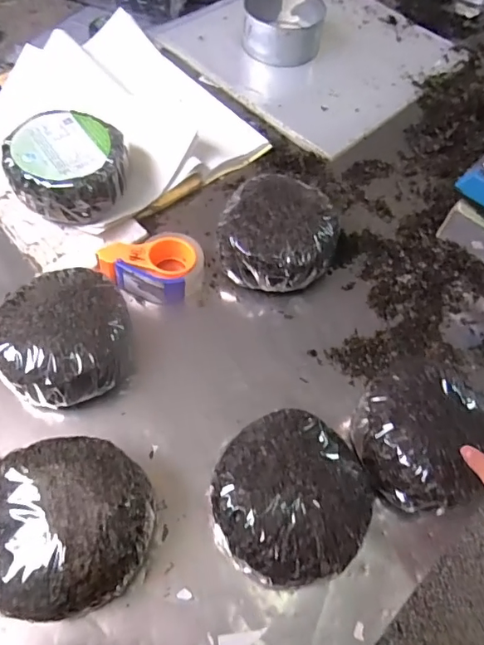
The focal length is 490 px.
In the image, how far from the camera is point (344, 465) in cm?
59.0

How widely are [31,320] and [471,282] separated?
2.326 feet

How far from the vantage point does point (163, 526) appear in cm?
63.3

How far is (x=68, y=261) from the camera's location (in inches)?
31.58

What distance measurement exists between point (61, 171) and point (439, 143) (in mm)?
743

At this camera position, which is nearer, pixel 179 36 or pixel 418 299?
pixel 418 299

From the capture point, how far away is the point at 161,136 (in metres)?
0.988

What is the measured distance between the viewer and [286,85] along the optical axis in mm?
1180

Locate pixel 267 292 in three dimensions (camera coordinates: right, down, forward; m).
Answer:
(0.043, -0.050, 0.803)

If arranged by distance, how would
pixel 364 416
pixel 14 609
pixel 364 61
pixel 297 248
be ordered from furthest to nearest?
pixel 364 61 → pixel 297 248 → pixel 364 416 → pixel 14 609

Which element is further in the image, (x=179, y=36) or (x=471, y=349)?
(x=179, y=36)

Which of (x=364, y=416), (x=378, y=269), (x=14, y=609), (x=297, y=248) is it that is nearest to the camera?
(x=14, y=609)

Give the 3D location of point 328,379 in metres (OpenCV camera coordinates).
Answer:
(0.132, 0.087, 0.748)

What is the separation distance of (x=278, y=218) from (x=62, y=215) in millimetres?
351

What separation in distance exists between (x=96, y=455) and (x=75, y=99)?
761 millimetres

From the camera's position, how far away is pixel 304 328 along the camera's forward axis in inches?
31.33

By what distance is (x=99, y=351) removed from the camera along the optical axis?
656mm

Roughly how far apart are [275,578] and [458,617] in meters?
0.881

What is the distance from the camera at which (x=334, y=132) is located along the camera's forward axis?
1.018m

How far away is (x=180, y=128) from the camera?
99.9cm

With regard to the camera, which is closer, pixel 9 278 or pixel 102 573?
pixel 102 573

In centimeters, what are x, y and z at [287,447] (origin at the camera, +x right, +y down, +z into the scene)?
(5.5, 15.1, 59.1)

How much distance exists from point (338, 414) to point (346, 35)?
98.8cm
